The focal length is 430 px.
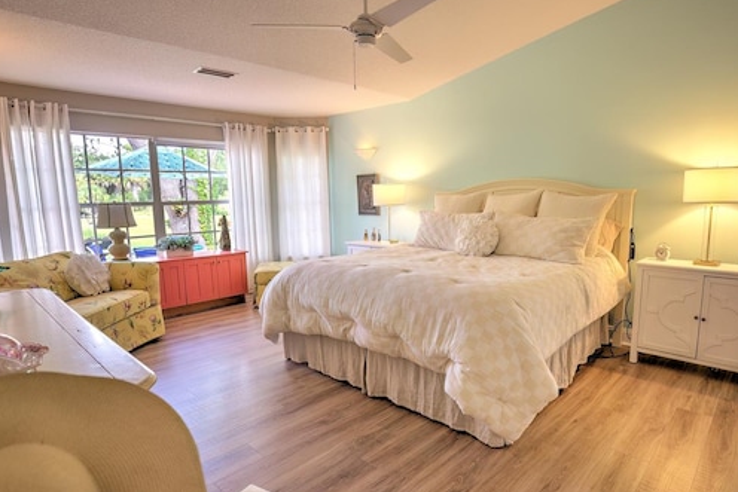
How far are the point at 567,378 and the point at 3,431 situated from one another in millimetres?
2878

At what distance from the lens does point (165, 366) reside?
336 cm

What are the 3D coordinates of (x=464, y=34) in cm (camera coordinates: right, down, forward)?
(76, -165, 339)

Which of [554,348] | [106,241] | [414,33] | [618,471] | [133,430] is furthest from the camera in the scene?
[106,241]

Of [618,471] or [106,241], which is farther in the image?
[106,241]

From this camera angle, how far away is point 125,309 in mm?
3620

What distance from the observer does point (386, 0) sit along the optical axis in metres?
2.72

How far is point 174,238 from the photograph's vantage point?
495 centimetres

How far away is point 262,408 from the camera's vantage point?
8.60ft

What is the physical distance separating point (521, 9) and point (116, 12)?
260cm

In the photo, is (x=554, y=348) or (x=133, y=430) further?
(x=554, y=348)

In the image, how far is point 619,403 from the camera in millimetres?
2453

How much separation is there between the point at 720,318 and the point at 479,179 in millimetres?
2350

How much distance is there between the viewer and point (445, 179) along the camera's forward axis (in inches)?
183

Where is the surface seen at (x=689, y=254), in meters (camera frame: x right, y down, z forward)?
(2.41, 0.07, 3.07)

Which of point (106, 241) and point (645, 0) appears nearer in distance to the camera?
point (645, 0)

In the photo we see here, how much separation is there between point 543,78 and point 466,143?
0.96 m

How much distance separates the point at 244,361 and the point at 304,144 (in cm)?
329

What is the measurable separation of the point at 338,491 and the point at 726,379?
8.76ft

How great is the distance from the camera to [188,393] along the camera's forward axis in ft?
9.43

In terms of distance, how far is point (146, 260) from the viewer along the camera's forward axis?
14.8ft

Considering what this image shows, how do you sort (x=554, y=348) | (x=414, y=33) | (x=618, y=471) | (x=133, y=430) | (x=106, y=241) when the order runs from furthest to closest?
1. (x=106, y=241)
2. (x=414, y=33)
3. (x=554, y=348)
4. (x=618, y=471)
5. (x=133, y=430)

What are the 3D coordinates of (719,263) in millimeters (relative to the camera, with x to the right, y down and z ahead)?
(2412, 123, 2791)
